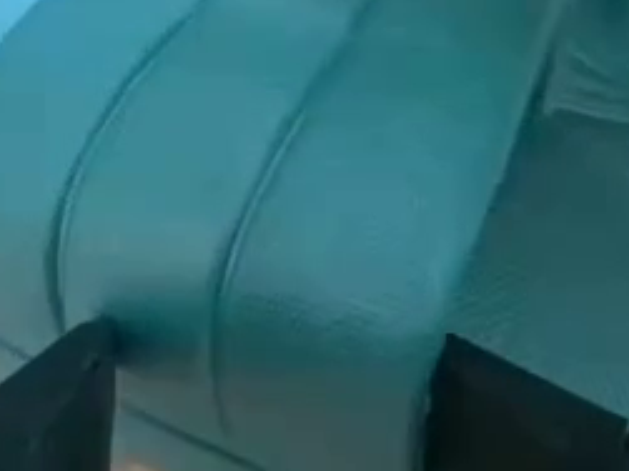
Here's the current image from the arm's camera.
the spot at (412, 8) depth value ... 4.7 in
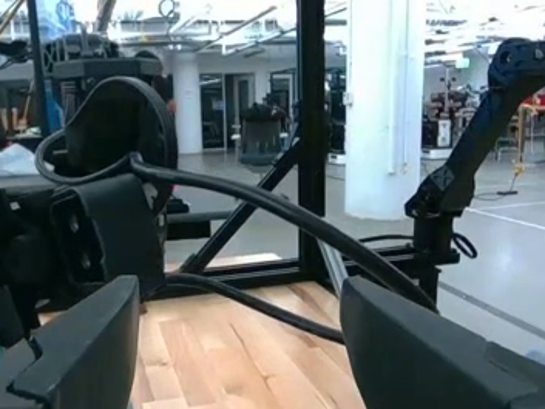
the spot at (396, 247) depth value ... 35.5 in
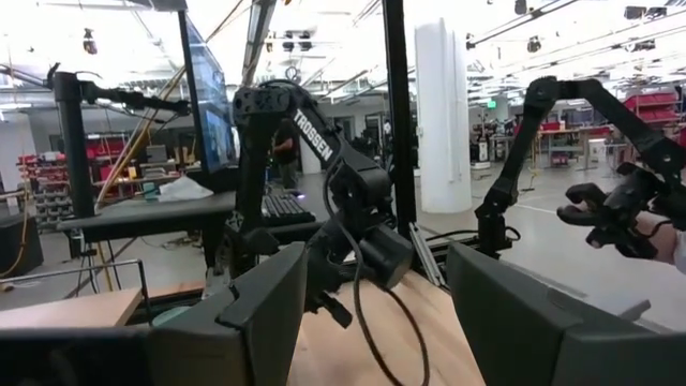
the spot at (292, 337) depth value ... 3.5 in
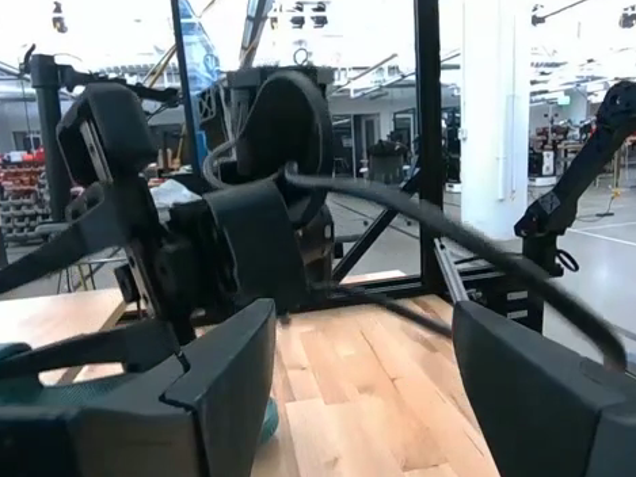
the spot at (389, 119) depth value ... 193.9 in
